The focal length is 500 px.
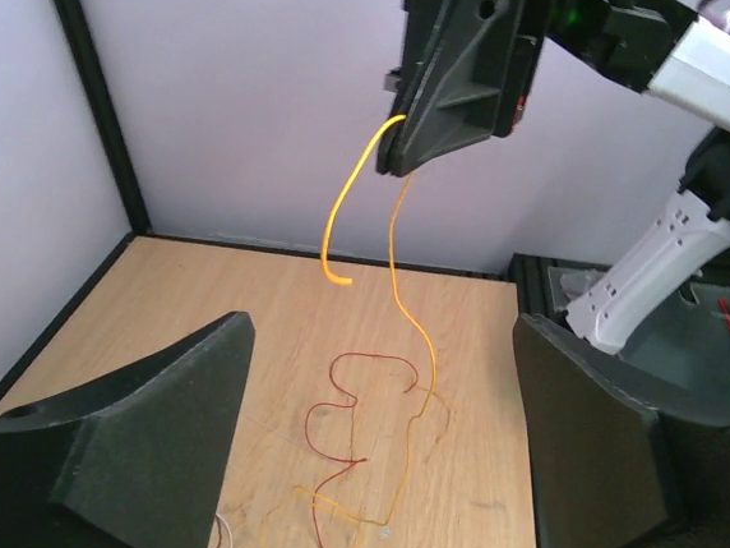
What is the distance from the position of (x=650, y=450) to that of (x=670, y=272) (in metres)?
0.508

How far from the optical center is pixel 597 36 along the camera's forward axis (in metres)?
0.302

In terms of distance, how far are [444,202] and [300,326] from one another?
1.077ft

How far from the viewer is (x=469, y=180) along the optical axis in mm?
834

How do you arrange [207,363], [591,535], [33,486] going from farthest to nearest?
[207,363], [591,535], [33,486]

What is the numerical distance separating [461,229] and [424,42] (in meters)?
0.697

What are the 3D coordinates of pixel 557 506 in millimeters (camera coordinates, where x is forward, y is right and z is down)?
(111, 43, 52)

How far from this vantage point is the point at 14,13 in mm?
661

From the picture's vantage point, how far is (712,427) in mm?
60

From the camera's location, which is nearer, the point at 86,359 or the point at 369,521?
the point at 369,521

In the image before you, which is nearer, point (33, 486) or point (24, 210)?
point (33, 486)

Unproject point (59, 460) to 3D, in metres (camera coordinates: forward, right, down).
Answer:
(0.064, -0.039, 0.024)

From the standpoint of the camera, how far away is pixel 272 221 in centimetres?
96.1

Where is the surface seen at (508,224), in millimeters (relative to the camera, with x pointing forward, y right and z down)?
(882, 256, -89)

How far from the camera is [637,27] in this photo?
0.980ft

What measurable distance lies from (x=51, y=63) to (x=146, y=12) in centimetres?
15.8

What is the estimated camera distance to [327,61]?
73.5 cm

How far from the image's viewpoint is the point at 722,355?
74.6 centimetres

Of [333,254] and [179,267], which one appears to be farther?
[333,254]

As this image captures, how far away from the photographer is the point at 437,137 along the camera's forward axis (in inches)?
9.52

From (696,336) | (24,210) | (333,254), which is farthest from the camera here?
(333,254)

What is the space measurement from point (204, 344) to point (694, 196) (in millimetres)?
510

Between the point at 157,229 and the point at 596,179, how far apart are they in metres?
0.829
